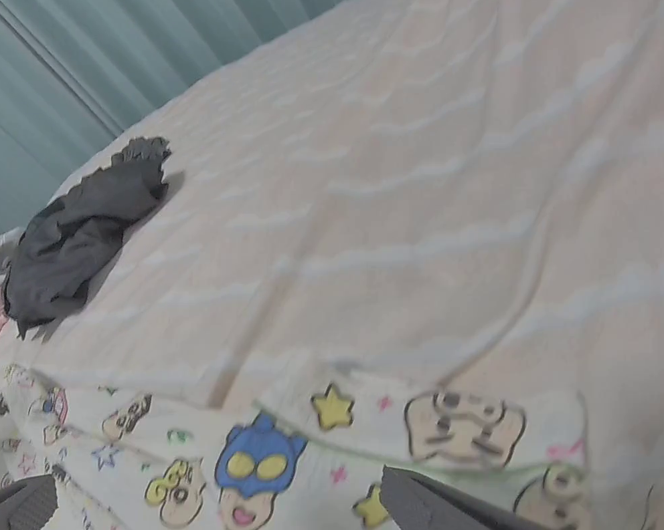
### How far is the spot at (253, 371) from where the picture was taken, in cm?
21.3 cm

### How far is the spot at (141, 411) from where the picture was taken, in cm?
19.8 cm

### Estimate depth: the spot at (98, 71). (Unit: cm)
122.4 cm

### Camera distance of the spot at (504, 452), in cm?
13.3 cm

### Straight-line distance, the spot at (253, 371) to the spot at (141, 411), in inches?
3.3 in

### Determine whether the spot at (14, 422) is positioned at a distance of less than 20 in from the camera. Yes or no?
yes

